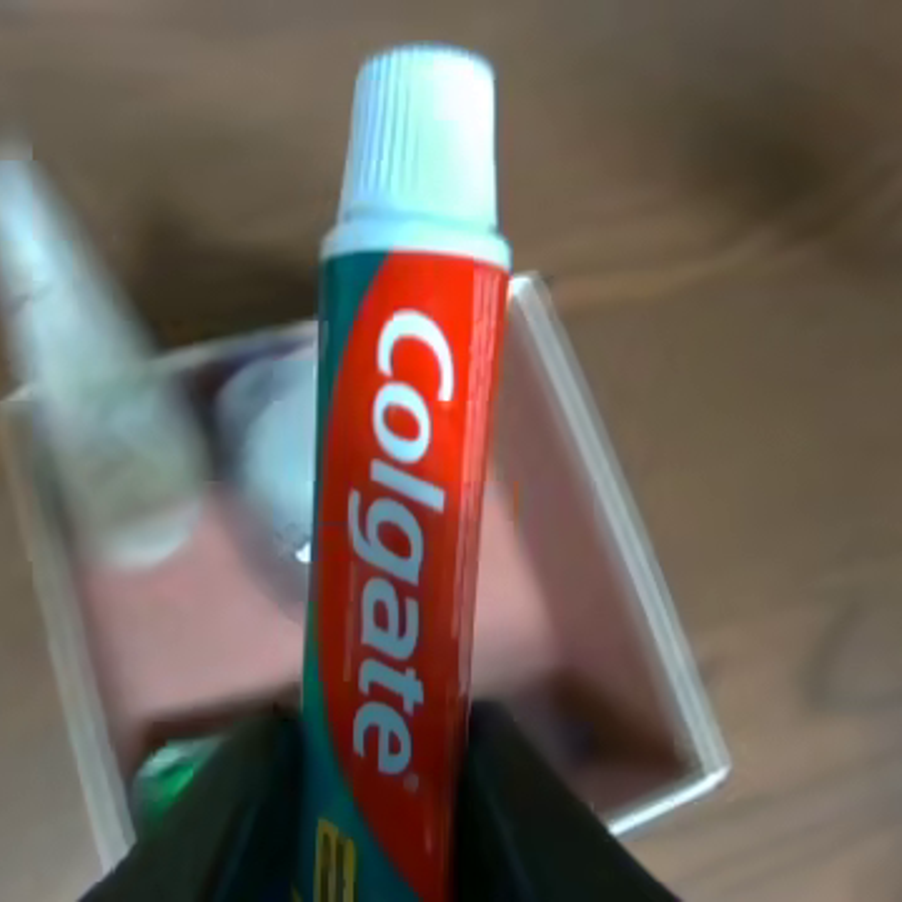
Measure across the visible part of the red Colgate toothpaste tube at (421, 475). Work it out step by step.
Actual span ≈ 1.6 cm
Endpoints: (320, 471), (485, 478)
Span in pixels = √((485 − 320)² + (478 − 471)²) = 165 px
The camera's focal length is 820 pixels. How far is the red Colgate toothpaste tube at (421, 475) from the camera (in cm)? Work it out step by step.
Depth = focal length × actual span / span in pixels = 820 × 1.6 / 165 = 8.0 cm
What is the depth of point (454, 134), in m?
0.08
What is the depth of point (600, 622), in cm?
32.1
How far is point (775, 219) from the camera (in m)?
0.46
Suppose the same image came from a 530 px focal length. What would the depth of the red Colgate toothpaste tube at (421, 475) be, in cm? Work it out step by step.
Depth = focal length × actual span / span in pixels = 530 × 1.6 / 165 = 5.1 cm
